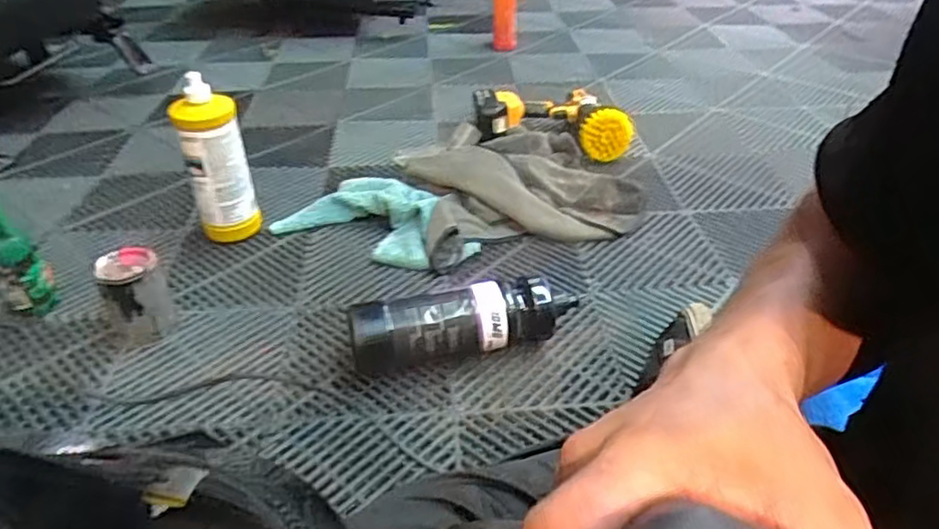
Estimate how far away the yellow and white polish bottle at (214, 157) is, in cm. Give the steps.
Edge pixels: (190, 71), (242, 240)
Physical size ~ 25.0 cm
Size in the image = sqrt((242 - 190)**2 + (240 - 71)**2) = 177 px
Focal length ~ 660 px
Depth = focal length * physical size / size in the image = 660 * 25.0 / 177 = 93.2 cm
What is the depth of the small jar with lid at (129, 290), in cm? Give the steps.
Edge pixels: (120, 248), (153, 341)
Physical size ~ 12.1 cm
Size in the image = sqrt((153 - 120)**2 + (341 - 248)**2) = 99 px
Depth = focal length * physical size / size in the image = 660 * 12.1 / 99 = 80.7 cm
